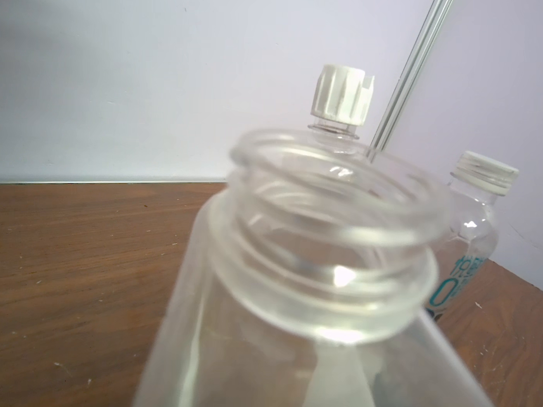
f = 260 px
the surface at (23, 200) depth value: 26.6 centimeters.
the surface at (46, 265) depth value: 20.7 centimeters.
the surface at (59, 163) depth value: 34.0 centimeters.
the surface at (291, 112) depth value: 49.4 centimeters.
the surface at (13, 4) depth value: 26.9 centimeters.
